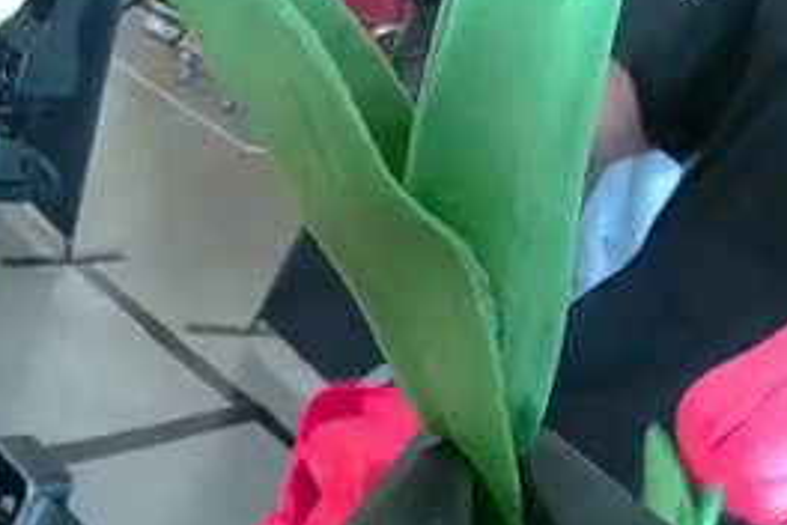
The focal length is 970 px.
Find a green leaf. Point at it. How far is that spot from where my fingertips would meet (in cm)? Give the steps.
Where the fingertips would meet: pixel (489, 481), depth ≈ 11.0 cm
Green leaf: pixel (529, 10), depth ≈ 9.6 cm
Ahead = object depth − fingertip depth = 9.6 − 11.0 = -1.4 cm
Right of the fingertips ≈ 0.3 cm
Down from the fingertips ≈ -4.9 cm
Total distance = √(ahead² + right² + down²) = √((-1.4)² + 0.3² + (-4.9)²) = 5.1 cm
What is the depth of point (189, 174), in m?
3.990
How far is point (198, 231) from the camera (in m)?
3.504
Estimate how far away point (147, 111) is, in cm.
450.2
